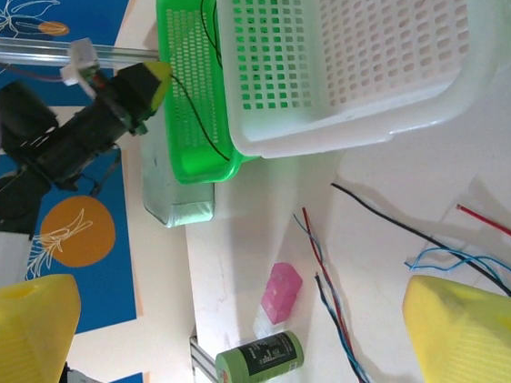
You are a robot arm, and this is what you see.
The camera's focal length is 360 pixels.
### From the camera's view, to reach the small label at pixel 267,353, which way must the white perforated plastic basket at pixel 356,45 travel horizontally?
left

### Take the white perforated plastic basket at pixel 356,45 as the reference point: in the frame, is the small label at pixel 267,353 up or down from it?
down

